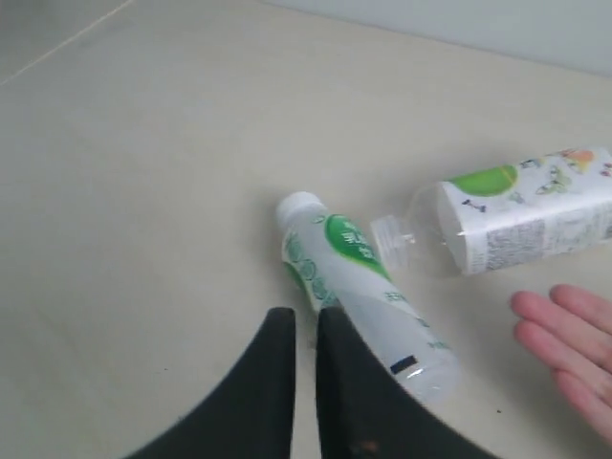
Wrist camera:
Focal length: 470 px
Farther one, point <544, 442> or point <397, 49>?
point <397, 49>
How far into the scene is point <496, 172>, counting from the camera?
about 341mm
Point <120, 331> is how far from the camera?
about 398mm
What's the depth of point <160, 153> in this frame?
about 548mm
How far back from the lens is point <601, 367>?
about 242mm
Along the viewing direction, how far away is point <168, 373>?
about 363mm
